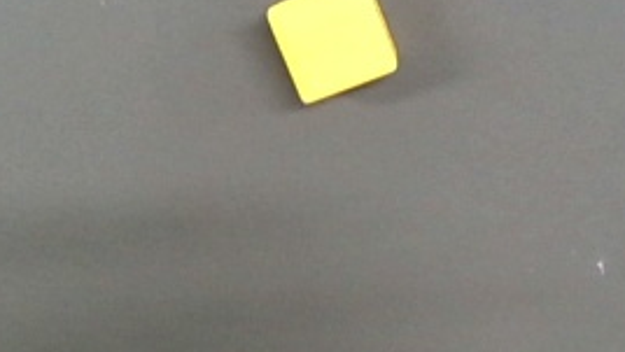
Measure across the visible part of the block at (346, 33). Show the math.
Actual size ≈ 5.4 cm
Edges: (280, 61), (386, 17)
Apparent size = √((386 − 280)² + (61 − 17)²) = 115 px
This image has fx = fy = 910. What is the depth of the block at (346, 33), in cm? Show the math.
Depth = focal length × actual size ÷ apparent size = 910 × 5.4 ÷ 115 = 42.7 cm
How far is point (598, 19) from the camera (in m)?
0.473
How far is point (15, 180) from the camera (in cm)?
50.1
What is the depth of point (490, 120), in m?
0.488
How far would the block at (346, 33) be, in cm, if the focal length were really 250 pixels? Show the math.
Depth = focal length × actual size ÷ apparent size = 250 × 5.4 ÷ 115 = 11.7 cm
